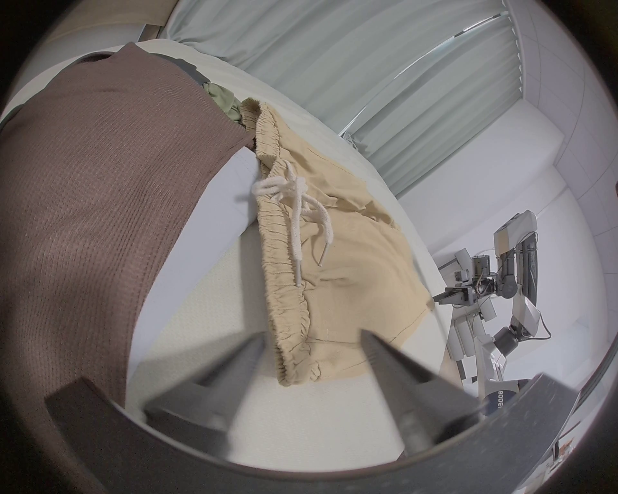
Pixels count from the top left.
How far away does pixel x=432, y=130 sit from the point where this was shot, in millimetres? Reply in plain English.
The distance between the lens and pixel x=432, y=130 is 1239 millimetres.
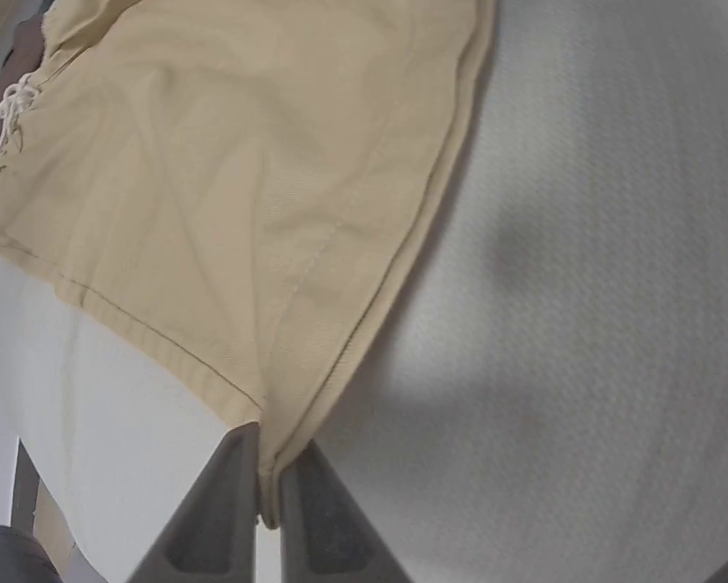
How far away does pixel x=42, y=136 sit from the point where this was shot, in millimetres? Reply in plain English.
The distance between the lens and pixel x=42, y=136 is 215 millimetres.
